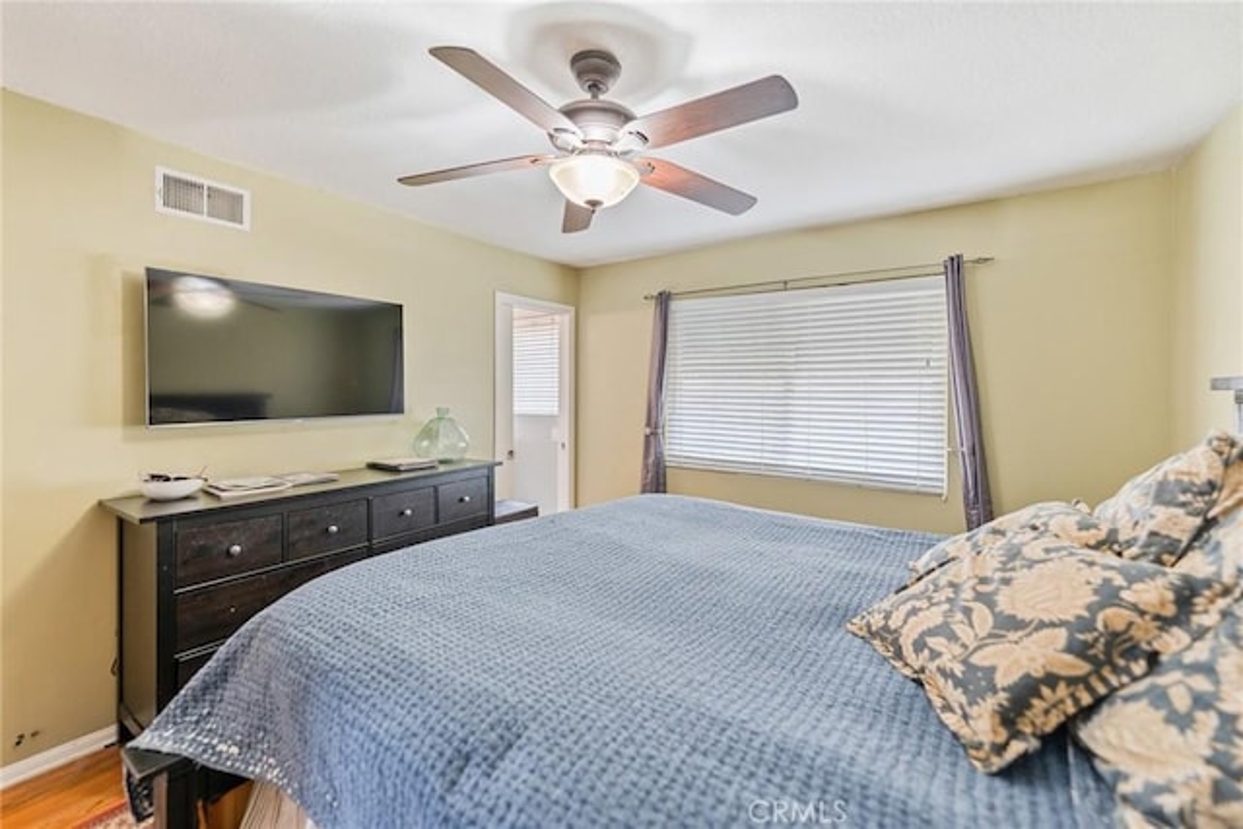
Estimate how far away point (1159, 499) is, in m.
0.968
